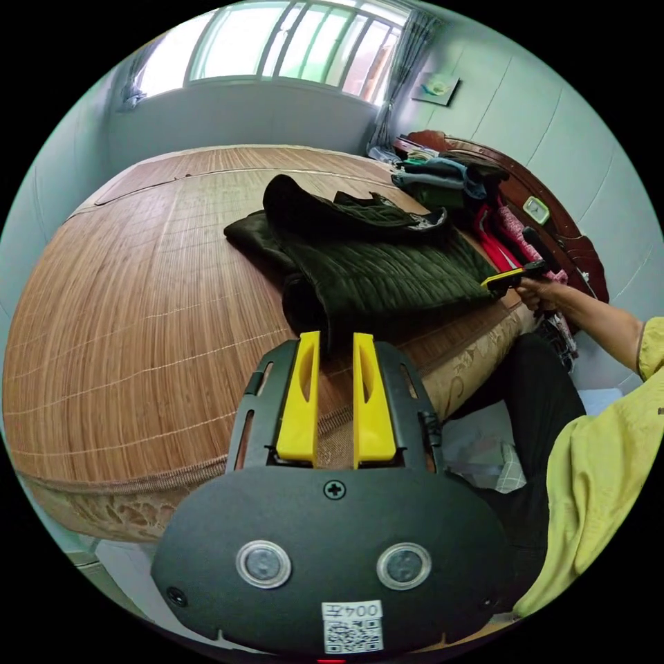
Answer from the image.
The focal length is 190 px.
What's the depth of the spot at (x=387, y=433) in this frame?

2.7 in

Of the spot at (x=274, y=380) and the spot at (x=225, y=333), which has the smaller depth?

the spot at (x=274, y=380)

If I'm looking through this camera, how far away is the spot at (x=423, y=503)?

1.6 in

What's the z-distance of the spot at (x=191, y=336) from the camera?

7.2 in

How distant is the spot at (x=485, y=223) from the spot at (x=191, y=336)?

51.9 in

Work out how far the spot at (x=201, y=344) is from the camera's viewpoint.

7.1 in

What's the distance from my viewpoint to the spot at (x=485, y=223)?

30.3 in

